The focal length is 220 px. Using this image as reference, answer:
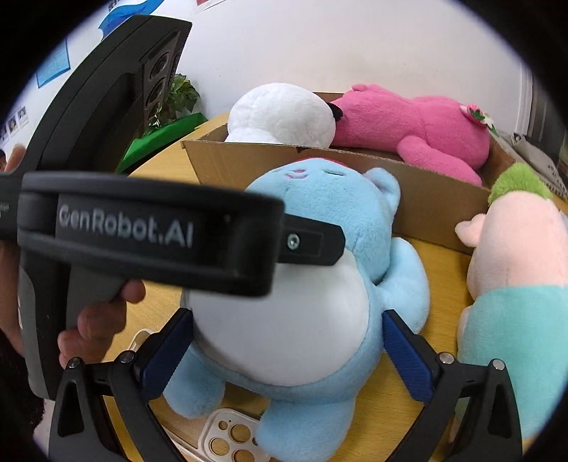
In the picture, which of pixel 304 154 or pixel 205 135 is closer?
pixel 304 154

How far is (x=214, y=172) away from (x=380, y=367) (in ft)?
0.906

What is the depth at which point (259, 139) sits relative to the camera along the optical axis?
22.8 centimetres

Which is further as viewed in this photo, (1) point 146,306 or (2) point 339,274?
(1) point 146,306

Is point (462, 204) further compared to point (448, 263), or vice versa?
point (448, 263)

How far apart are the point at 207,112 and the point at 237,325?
136.0cm

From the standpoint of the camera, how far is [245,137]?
228 mm

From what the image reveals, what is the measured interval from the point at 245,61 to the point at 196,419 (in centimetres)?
121.6

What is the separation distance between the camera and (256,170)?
0.227 meters

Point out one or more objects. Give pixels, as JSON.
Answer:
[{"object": "phone case", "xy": [227, 437]}]

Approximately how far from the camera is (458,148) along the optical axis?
0.220 m

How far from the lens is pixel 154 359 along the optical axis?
6.4 cm

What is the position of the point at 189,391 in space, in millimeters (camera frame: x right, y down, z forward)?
(-52, 79, 91)

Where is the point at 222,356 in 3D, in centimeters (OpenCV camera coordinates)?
(-3.0, 5.3, 9.2)

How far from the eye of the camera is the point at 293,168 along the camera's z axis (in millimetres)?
134

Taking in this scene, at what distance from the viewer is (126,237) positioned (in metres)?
0.039

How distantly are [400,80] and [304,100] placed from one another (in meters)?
0.722

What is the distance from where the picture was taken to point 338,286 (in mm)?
94
